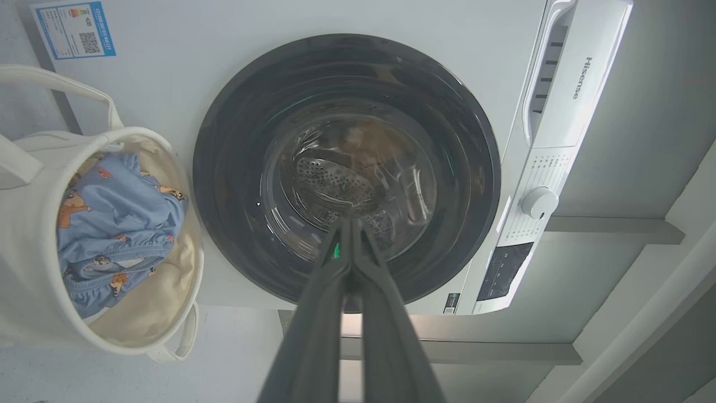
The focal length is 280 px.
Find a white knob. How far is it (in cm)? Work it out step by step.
Location: (540, 202)
Edge pixels: (529, 216), (550, 190)
Apparent size = sqrt((550 - 529)**2 + (216 - 190)**2) = 33 px
Actual size ~ 5.3 cm
Distance from the camera = focal length * actual size / apparent size = 280 * 5.3 / 33 = 45.0 cm
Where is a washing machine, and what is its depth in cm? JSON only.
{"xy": [394, 112], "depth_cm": 42.2}
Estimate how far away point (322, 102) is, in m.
0.414
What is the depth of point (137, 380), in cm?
62.7
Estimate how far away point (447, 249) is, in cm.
50.8
